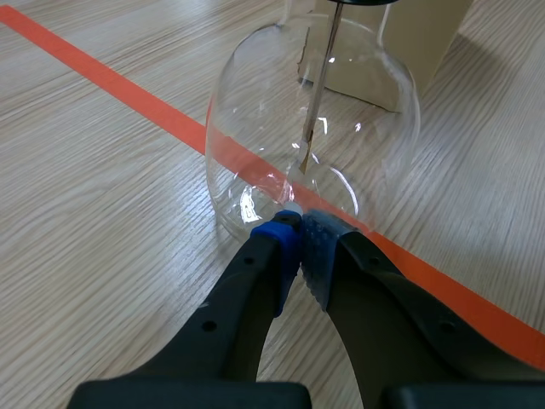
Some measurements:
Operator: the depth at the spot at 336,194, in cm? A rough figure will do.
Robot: 19
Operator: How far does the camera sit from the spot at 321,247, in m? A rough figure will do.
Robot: 0.11
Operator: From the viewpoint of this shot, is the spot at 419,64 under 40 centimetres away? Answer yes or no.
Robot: Yes.
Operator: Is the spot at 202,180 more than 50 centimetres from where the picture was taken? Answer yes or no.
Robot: No.
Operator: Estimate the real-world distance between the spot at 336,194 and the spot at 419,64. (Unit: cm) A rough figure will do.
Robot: 11
